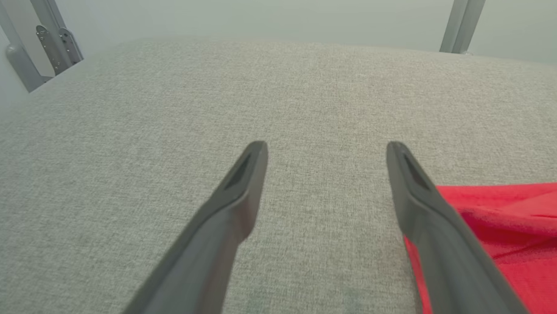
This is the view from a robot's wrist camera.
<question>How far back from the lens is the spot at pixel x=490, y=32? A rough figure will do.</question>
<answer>24 inches</answer>
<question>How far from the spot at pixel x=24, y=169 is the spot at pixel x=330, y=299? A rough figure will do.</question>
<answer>9 inches</answer>
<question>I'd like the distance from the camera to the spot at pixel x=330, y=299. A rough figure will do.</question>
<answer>6 inches</answer>
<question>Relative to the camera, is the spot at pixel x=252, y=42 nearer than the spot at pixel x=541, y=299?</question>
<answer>No</answer>
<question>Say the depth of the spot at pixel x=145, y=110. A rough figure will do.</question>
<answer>11 inches</answer>
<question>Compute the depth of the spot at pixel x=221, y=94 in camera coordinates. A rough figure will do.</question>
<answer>11 inches</answer>
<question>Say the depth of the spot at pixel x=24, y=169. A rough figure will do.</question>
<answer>9 inches</answer>
